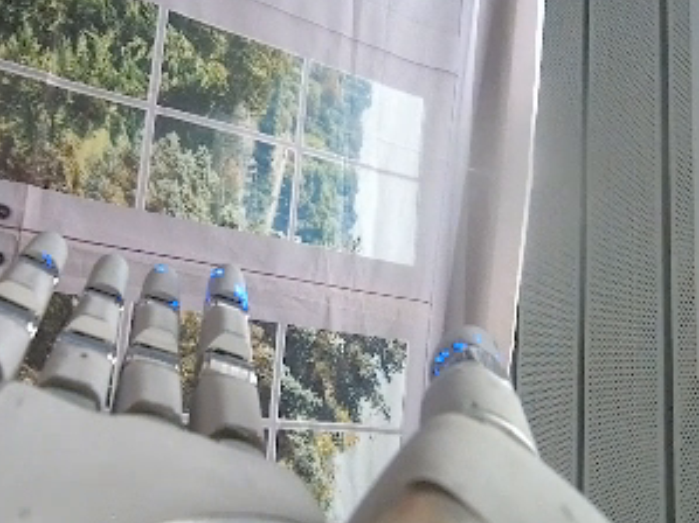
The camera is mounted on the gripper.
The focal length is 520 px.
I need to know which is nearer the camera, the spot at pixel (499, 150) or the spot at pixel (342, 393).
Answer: The spot at pixel (342, 393).
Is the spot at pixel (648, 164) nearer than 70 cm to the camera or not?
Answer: No.
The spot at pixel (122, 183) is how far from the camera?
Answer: Approx. 55.4 cm.
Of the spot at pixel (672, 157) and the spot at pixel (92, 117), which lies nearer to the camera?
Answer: The spot at pixel (92, 117).
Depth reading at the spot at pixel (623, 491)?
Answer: Approx. 134.7 cm.
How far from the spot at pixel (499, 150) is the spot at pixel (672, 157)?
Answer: Approx. 79.8 cm.
